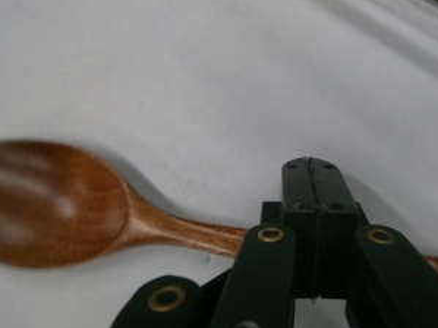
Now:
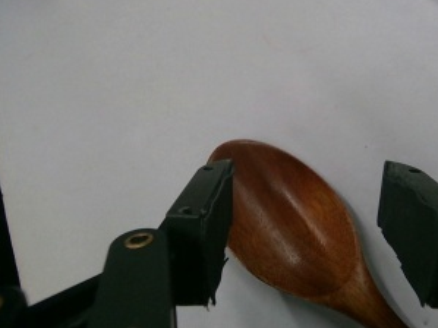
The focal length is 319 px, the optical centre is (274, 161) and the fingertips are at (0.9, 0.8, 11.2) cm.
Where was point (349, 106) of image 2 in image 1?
[121, 64]
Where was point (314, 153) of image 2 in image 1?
[87, 121]
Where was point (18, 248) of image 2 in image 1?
out of view
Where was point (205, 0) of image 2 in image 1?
out of view
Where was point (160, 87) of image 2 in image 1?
out of view
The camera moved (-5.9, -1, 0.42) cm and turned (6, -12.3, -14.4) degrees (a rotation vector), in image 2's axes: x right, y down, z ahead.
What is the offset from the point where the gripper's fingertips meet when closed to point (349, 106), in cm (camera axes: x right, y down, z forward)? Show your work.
Match in image 1: (121, 64)
Lens distortion: small
Without the rotation = (121, 64) rotated by (-6, 12.3, 14.4) degrees = (222, 81)
Shift in x = 222 - 349 = -127 px
Pixels from centre = 222 - 274 = -52 px
Depth = (focal length · move right - pixels from centre · move ahead) / shift = (319 · (-5.9) - (-52) · 0.42) / (-127) = (-1882.1 - (-21.84)) / (-127) = -1860.26 / (-127) = 14.6 cm
Right of the camera = (x - centre x) · depth / focal length = (349 - 274) · 14.6 / 319 = 3.4 cm
Down from the camera = (y - centre y) · depth / focal length = (106 - 161) · 14.6 / 319 = -2.5 cm
From the fingertips = (right, down, depth) - fingertips = (3.4, -2.5, 14.6) - (0.9, 0.8, 11.2) = (2.5, -3.3, 3.4) cm
Between the fingers? no
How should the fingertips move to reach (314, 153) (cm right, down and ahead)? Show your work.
Match in image 1: (87, 121)
Lens distortion: small
Without the rotation = (87, 121) rotated by (-6, 12.3, 14.4) degrees = (181, 124)
Shift in x = 181 - 314 = -133 px
Pixels from centre = 181 - 274 = -93 px
Depth = (focal length · move right - pixels from centre · move ahead) / shift = (319 · (-5.9) - (-93) · 0.42) / (-133) = (-1882.1 - (-39.06)) / (-133) = -1843.04 / (-133) = 13.9 cm
Right of the camera = (x - centre x) · depth / focal length = (314 - 274) · 13.9 / 319 = 1.7 cm
Down from the camera = (y - centre y) · depth / focal length = (153 - 161) · 13.9 / 319 = -0.3 cm
From the fingertips = (right, down, depth) - fingertips = (1.7, -0.3, 13.9) - (0.9, 0.8, 11.2) = (0.8, -1.1, 2.7) cm
Between the fingers? no
